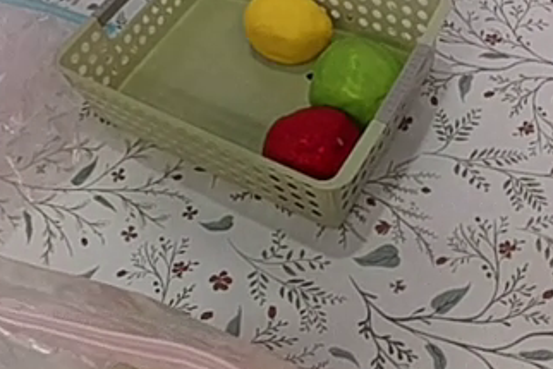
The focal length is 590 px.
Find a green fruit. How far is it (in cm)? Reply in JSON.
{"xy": [358, 69], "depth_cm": 44.2}
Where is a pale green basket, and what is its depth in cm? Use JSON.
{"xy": [164, 64], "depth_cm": 58.0}
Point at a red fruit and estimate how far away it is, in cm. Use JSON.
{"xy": [313, 141], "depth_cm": 40.9}
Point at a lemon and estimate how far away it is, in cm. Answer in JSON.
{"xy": [289, 26], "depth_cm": 51.0}
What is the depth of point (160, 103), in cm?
55.0
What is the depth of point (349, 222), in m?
0.445
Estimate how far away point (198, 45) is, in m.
0.586
